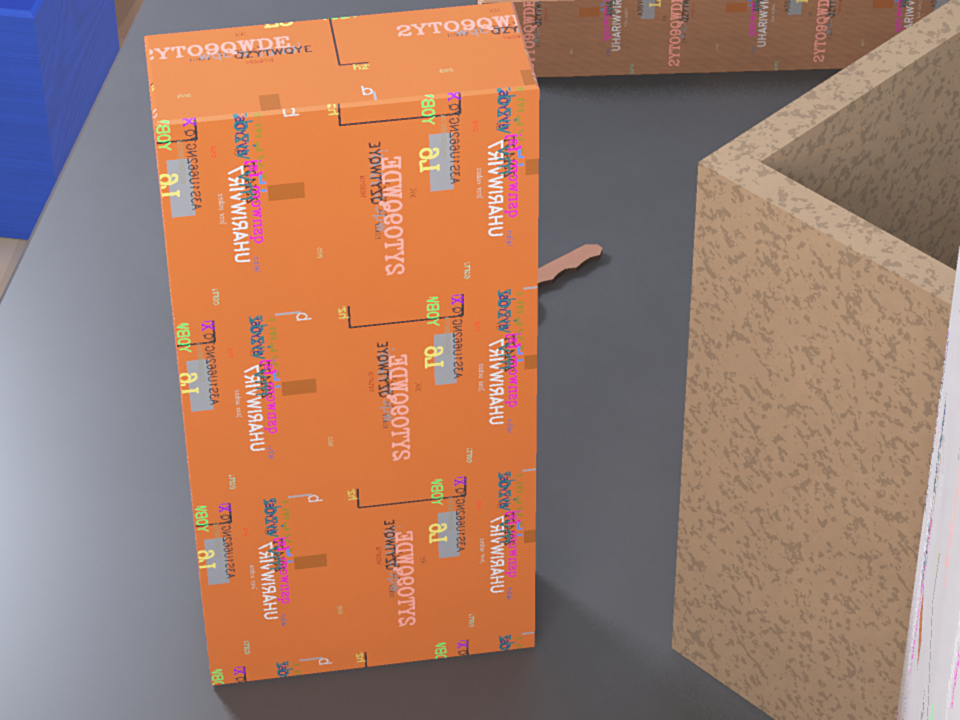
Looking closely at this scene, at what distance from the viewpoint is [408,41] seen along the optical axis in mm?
678

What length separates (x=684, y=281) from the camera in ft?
2.993

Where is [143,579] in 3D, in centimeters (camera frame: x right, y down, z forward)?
(-9.7, 6.3, 81.1)

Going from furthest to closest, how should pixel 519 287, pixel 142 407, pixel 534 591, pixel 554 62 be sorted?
pixel 554 62 → pixel 142 407 → pixel 534 591 → pixel 519 287

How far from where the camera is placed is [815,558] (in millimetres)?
720

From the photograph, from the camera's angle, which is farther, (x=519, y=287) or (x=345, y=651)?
(x=345, y=651)

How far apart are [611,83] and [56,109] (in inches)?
50.84

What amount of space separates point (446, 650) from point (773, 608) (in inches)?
3.82

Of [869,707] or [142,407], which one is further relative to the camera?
[142,407]

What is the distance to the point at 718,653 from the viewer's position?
0.774 m

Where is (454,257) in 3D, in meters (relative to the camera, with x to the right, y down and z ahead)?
(-0.006, -0.025, 0.693)

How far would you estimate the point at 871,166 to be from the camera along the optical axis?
71.9 centimetres

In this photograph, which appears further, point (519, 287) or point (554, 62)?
point (554, 62)

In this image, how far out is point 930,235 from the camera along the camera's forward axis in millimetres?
762

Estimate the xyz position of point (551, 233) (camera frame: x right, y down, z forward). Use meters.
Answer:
(0.024, -0.042, 0.932)

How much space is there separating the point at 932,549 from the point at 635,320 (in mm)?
389

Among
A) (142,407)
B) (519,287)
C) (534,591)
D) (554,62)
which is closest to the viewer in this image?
(519,287)

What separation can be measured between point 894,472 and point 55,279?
33.9 cm

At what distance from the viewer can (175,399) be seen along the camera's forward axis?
87.0cm

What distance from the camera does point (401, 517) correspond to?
74.8 centimetres

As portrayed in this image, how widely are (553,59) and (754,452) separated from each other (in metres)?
0.308

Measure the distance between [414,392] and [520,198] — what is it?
0.065m

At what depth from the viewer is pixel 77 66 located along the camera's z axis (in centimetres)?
226.9
